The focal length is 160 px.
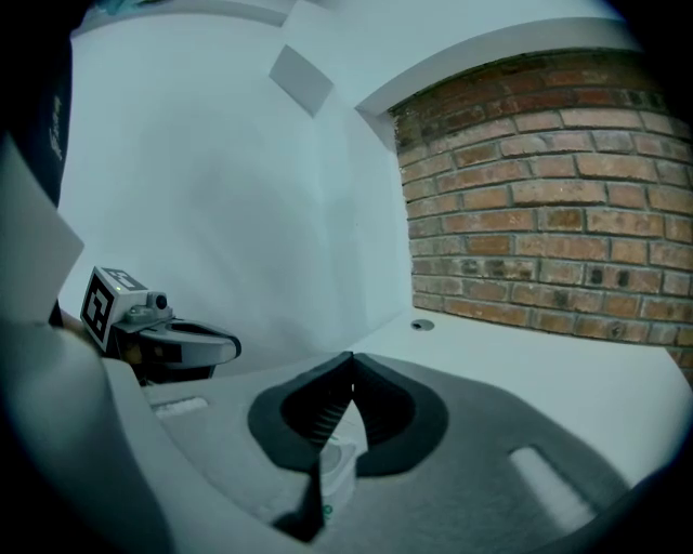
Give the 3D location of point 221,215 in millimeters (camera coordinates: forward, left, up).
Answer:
(340, 331, 151)

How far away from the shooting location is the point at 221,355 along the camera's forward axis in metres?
0.129

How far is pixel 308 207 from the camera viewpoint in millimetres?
476

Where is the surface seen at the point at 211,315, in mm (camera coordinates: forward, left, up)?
(341, 360, -104)

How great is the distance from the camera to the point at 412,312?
52.6cm

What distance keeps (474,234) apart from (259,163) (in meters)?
0.619

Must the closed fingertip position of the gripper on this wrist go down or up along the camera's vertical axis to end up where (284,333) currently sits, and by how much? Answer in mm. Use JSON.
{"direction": "down", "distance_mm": 125}

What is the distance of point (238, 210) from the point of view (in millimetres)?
364

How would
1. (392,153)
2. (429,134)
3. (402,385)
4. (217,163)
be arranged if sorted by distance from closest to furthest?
(402,385)
(217,163)
(429,134)
(392,153)

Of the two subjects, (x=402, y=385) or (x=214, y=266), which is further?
(x=214, y=266)

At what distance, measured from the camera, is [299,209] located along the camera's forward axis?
1.515 ft

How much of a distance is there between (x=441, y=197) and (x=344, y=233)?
0.967 feet

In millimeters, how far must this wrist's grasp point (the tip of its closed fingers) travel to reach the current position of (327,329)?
466

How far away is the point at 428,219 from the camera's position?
1.487 feet

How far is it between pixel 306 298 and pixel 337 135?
492 mm

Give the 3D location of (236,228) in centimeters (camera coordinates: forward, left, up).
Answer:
(36.7, 29.8, 12.1)

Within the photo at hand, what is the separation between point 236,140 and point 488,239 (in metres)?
0.729

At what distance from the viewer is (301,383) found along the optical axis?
66 mm

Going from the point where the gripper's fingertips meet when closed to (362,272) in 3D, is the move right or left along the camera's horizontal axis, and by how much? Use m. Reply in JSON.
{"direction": "right", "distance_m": 0.035}

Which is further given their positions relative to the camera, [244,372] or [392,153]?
[392,153]

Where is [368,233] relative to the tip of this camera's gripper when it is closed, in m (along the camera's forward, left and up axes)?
(0.326, -0.054, 0.167)

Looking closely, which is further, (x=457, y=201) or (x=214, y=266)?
(x=457, y=201)

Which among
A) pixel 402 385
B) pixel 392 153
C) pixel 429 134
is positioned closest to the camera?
pixel 402 385

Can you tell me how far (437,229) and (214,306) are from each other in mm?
646

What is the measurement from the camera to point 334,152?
40.8cm

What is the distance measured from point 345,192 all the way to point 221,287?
409 millimetres

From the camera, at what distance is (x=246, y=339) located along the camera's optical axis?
1.299 feet
